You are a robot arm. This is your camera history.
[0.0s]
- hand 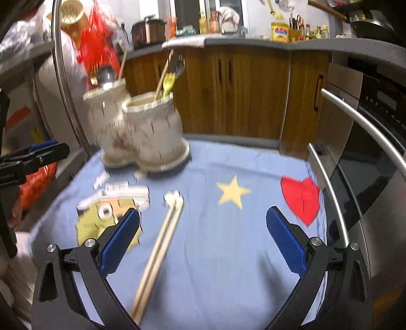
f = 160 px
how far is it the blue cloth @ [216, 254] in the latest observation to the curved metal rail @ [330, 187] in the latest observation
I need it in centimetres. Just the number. 37.7
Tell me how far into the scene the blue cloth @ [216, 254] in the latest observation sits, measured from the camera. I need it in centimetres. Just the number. 15.1
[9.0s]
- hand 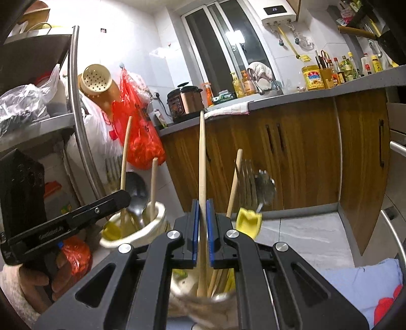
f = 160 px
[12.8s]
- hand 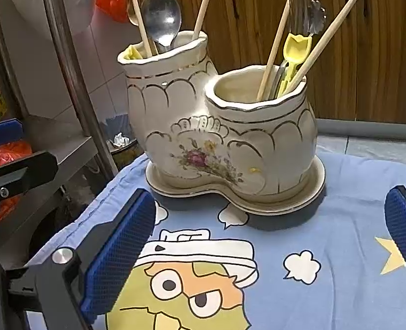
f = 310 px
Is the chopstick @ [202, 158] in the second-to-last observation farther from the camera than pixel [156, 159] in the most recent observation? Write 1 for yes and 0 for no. 0
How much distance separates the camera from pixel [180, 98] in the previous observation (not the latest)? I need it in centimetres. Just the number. 104.4
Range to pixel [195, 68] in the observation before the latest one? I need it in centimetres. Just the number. 142.3
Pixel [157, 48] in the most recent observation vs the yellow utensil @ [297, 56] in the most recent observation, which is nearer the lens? yellow utensil @ [297, 56] in the most recent observation
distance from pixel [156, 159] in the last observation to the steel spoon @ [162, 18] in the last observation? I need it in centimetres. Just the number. 13.2
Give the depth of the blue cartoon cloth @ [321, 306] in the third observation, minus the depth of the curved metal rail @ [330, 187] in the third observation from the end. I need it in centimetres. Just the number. -13.2
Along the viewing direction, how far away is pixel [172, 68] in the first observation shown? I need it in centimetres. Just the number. 22.0
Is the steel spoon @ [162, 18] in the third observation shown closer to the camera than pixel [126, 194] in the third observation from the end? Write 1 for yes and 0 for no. 0
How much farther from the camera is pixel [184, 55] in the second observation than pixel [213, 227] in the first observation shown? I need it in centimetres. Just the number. 108.1
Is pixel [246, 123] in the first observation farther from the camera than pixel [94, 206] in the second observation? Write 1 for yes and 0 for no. 1
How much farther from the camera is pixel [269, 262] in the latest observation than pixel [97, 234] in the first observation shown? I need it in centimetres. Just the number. 6.7
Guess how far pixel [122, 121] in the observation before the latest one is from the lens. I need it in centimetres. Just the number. 71.3
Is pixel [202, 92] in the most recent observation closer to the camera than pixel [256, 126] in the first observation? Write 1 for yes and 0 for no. 1
